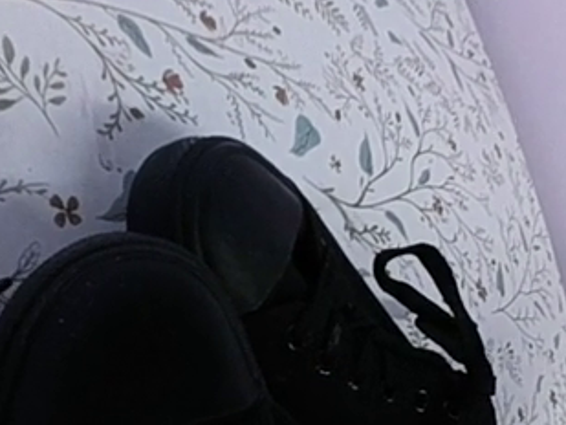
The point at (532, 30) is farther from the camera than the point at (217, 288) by 22 inches.
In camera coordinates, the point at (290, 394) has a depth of 8 inches.
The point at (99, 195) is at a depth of 8 inches.
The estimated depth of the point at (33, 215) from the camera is 7 inches.
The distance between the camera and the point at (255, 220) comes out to 8 inches.
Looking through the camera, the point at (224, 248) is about 8 inches away.
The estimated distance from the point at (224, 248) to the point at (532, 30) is 27 inches.
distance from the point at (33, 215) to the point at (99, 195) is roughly 1 inch
